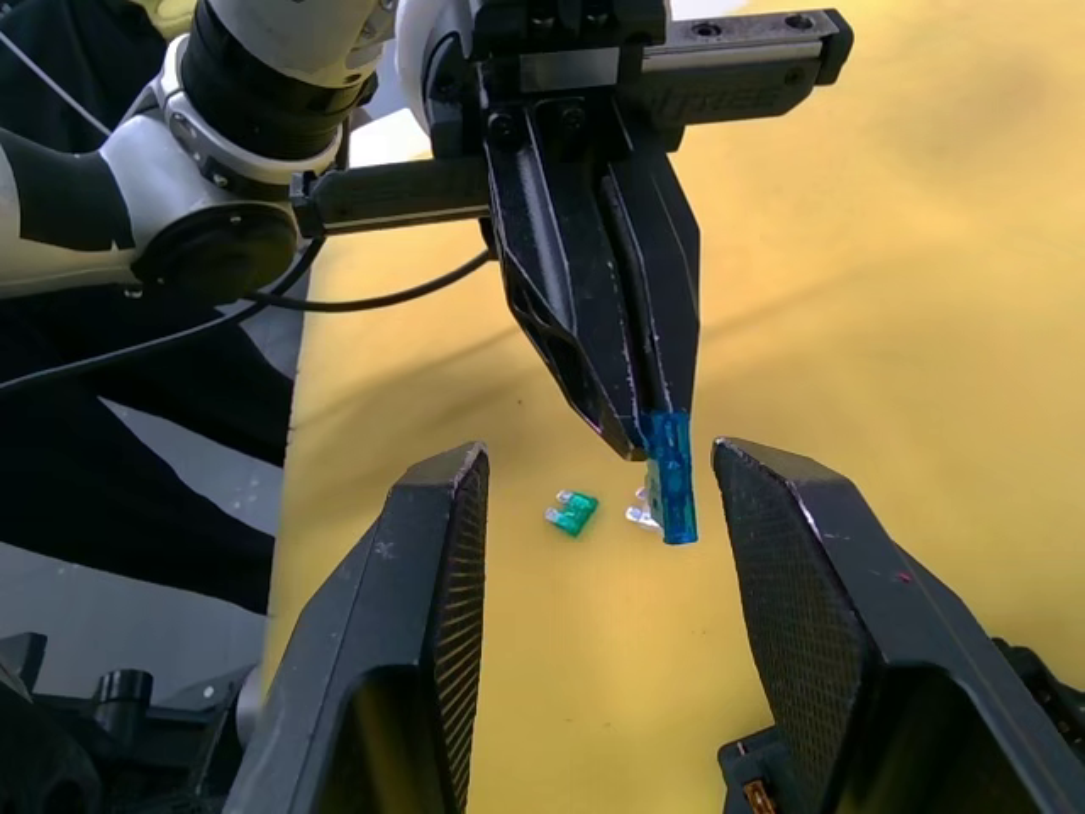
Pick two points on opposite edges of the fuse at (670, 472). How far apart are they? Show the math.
Actual size ≈ 2.0 cm
Edges: (666, 410), (676, 542)
Size in pixels = √((676 − 666)² + (542 − 410)²) = 132 px
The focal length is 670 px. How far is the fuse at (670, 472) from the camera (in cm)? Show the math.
Depth = focal length × actual size / size in pixels = 670 × 2.0 / 132 = 10.2 cm
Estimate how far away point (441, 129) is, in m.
0.141
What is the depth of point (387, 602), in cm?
6.3
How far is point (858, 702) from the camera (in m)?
0.060
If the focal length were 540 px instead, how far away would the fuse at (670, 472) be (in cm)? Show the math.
Depth = focal length × actual size / size in pixels = 540 × 2.0 / 132 = 8.2 cm
